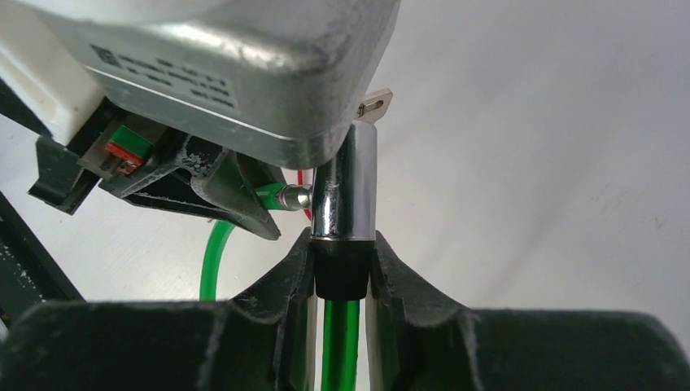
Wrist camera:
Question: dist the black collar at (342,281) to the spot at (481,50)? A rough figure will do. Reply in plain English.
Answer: The distance is about 0.37 m.

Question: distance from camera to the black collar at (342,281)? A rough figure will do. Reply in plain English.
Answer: About 0.11 m from the camera.

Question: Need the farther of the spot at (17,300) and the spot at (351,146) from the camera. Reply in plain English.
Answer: The spot at (17,300) is more distant.

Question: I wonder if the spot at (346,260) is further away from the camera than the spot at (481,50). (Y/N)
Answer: N

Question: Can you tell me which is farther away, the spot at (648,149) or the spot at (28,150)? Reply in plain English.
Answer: The spot at (28,150) is more distant.

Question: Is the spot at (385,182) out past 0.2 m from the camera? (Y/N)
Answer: Y

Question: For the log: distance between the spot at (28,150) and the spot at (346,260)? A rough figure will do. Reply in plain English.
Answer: I get 0.52 m.

